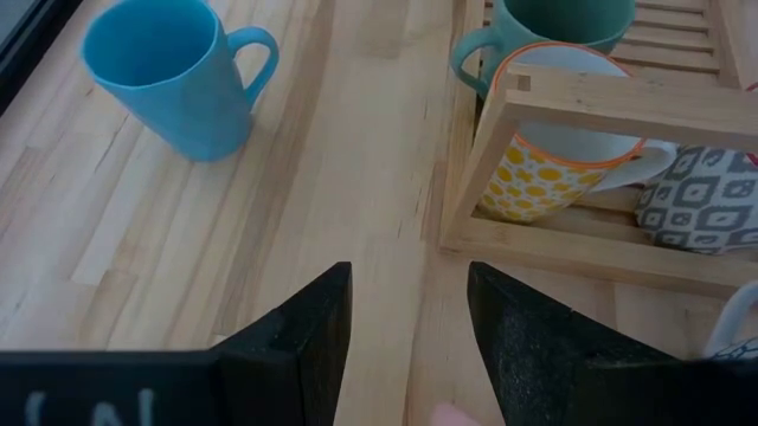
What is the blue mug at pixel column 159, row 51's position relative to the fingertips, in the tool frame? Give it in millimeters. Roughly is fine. left by 180 millimetres; up by 75 millimetres; forward by 216 millimetres
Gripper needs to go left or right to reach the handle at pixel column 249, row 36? left
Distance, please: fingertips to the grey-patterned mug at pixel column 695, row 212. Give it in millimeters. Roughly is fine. 219 millimetres
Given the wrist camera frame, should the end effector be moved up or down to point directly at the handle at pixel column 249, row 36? up
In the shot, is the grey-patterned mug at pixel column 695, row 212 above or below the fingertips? above
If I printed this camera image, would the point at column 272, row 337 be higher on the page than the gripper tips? no
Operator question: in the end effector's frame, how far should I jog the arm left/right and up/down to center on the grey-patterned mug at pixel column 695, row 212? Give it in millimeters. right by 181 millimetres; down by 21 millimetres
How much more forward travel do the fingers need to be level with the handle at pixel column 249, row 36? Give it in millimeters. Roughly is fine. 193 millimetres
